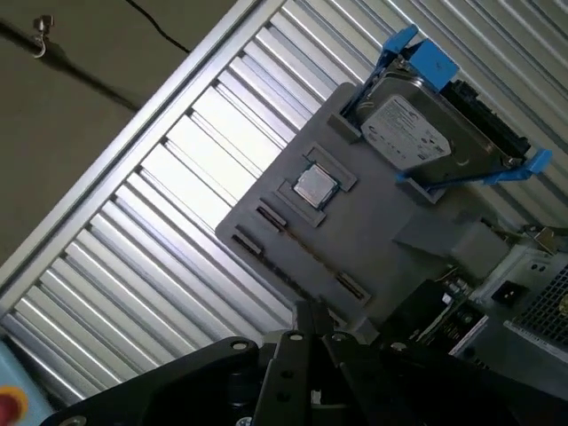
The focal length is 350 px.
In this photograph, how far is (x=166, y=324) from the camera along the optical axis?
1.200 feet

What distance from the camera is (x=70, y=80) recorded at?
3.618ft

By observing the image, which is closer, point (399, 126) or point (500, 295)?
point (399, 126)

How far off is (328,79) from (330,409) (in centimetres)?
33.3

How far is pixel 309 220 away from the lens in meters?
0.345

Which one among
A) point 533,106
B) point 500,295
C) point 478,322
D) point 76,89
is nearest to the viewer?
point 478,322

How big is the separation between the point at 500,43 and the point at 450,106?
8.94 inches

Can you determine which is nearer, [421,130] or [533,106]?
[421,130]

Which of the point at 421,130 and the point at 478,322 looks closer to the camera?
the point at 421,130

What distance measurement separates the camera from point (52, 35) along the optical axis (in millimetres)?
1096

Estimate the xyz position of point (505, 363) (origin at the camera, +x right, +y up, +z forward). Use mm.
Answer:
(166, -110, 262)

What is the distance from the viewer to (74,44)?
43.23 inches

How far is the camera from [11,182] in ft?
3.655

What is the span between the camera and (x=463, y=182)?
10.64 inches

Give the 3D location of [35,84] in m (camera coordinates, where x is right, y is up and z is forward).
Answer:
(-0.791, 0.420, 1.099)

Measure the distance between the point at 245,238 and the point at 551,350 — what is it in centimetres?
25.1

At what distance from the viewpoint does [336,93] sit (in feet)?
1.153

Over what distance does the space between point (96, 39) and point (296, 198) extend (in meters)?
1.112

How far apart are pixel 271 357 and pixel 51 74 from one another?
4.364ft

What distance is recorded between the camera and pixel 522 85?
0.360 m

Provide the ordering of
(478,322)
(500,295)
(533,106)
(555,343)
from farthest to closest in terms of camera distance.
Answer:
1. (533,106)
2. (500,295)
3. (478,322)
4. (555,343)

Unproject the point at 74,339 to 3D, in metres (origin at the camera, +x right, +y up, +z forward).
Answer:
(-0.220, -0.128, 0.365)

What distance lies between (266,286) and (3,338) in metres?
0.275
